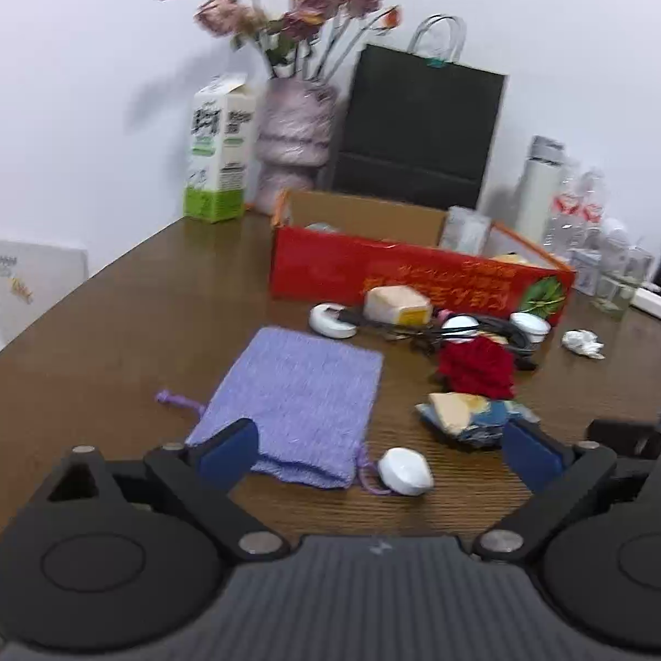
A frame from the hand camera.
Which of the red open box or the purple knitted pouch is the shorter distance from the camera? The purple knitted pouch
How wide do my fingers need to spread to hold the white oval case? Give it in centimeters. A rough figure will do. About 3 cm
Out of the black paper bag and the crumpled tissue, which one is the farther away? The black paper bag
